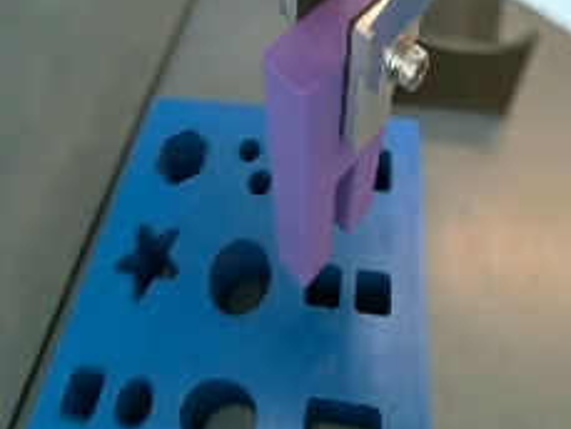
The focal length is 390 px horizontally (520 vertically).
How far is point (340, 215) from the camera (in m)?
0.214
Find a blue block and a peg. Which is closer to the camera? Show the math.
Blue block: at (150, 367), depth ≈ 23.8 cm
Peg: at (312, 143), depth ≈ 13.6 cm
Depths: 13.6 < 23.8
Answer: peg
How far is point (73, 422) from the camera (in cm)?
22.6
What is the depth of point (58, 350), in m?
0.245
